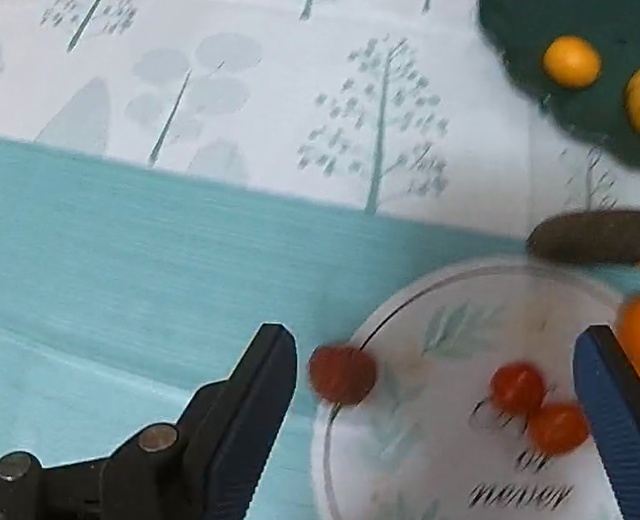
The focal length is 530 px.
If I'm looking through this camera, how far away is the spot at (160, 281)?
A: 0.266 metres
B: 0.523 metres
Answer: A
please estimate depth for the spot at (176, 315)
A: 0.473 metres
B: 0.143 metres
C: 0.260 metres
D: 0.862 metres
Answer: C
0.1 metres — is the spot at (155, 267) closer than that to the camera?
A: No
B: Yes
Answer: A
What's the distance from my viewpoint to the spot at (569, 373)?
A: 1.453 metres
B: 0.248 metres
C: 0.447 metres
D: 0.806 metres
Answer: B
